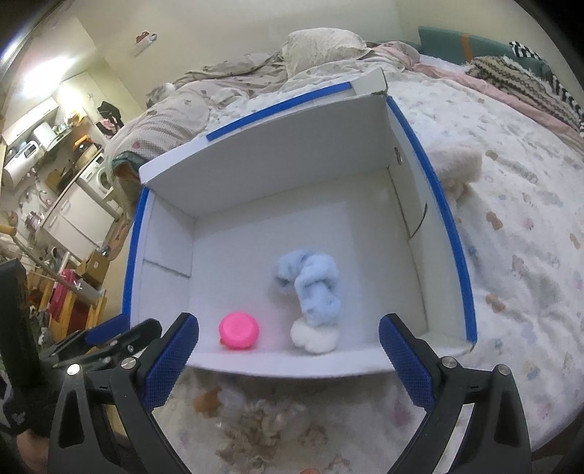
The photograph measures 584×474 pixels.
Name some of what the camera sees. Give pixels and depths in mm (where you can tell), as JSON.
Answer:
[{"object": "bed", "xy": [511, 219]}, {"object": "fluffy blue scrunchie", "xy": [310, 284], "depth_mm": 196}, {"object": "pink toy", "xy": [239, 331], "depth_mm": 242}, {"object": "white box", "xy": [277, 160], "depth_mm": 261}, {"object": "white puff", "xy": [314, 339], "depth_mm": 186}]

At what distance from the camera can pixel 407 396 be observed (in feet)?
0.55

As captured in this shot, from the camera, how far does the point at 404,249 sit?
0.768 ft

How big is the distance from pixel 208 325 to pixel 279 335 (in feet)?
0.36

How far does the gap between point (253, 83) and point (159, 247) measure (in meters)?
1.19

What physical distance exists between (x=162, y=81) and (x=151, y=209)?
1630mm

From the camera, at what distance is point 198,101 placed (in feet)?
2.62

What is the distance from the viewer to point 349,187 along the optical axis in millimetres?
284

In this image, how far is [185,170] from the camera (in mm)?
258

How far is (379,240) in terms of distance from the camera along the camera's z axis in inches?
9.79

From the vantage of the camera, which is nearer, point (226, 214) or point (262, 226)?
point (262, 226)

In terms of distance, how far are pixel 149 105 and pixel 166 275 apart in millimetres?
1244

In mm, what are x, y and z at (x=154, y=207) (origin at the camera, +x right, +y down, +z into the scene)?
(-201, -67, 283)

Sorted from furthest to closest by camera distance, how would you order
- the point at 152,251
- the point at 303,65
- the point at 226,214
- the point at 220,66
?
the point at 220,66, the point at 303,65, the point at 226,214, the point at 152,251

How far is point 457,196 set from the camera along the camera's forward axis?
0.777ft

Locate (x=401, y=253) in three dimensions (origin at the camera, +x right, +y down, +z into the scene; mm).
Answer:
(127, 0, 234)

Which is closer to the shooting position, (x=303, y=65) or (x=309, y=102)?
(x=309, y=102)

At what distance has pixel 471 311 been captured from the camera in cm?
10.0
